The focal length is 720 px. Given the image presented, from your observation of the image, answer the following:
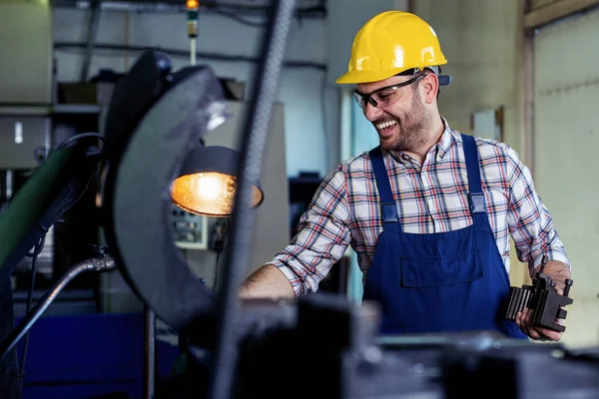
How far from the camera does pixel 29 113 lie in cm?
316

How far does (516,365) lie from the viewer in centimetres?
51

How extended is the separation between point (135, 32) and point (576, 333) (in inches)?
137

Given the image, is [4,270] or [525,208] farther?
[525,208]

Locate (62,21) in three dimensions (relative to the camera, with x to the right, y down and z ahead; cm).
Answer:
(-155, -116, 473)

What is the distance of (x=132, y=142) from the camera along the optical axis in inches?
25.3

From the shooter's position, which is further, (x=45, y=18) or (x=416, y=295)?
(x=45, y=18)

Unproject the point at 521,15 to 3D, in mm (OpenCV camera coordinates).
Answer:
(852, -706, 2775)

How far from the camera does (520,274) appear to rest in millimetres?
2873

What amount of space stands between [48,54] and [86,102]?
420 mm

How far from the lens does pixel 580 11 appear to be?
7.95 feet

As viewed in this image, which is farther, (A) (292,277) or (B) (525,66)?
(B) (525,66)

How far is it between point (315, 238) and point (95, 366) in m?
0.97

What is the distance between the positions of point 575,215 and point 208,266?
154 cm

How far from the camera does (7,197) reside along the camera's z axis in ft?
10.5

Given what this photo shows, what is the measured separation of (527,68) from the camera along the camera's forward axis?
9.08 ft

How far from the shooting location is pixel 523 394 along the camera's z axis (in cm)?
51

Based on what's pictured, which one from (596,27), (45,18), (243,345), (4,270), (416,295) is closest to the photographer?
(243,345)

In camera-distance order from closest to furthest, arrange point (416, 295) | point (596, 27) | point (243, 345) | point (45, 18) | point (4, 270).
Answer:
point (243, 345), point (4, 270), point (416, 295), point (596, 27), point (45, 18)

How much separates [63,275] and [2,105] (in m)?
2.38

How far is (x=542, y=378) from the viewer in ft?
1.71

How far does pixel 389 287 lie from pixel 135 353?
39.9 inches

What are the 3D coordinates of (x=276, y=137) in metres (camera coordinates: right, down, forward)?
(-0.11, -0.29, 3.37)
